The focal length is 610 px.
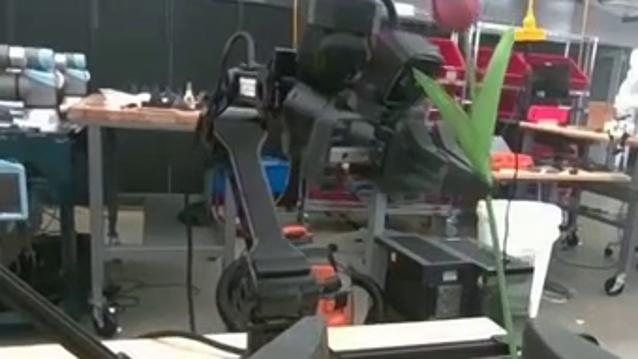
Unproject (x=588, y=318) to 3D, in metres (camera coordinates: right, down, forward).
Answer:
(1.457, 0.748, 3.118)

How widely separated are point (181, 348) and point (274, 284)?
0.657ft

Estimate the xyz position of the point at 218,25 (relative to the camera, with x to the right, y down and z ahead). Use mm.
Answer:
(-679, -1051, 4366)

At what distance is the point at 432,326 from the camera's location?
87.5 cm

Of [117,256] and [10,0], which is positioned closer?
[117,256]

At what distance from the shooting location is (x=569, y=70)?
14.483 ft

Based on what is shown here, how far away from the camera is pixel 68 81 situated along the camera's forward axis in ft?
9.016

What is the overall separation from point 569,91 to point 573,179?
4.257ft

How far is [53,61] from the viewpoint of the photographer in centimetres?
249.1

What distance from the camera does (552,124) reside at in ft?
13.443

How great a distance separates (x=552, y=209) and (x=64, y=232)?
227.5 centimetres

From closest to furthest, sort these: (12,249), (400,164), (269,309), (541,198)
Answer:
(400,164) < (269,309) < (12,249) < (541,198)

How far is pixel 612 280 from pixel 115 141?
2931mm

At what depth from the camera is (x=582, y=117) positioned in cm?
427.3

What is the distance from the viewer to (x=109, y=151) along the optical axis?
2589 mm

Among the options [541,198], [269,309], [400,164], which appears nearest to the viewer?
[400,164]

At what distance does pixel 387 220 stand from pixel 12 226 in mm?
2111

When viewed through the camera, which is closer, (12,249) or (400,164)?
(400,164)

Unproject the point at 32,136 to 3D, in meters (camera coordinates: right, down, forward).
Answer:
(-1.059, -0.154, 2.366)

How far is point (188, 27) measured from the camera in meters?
4.271

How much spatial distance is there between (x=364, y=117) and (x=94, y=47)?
3908mm

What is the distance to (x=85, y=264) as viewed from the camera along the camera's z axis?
9.060ft
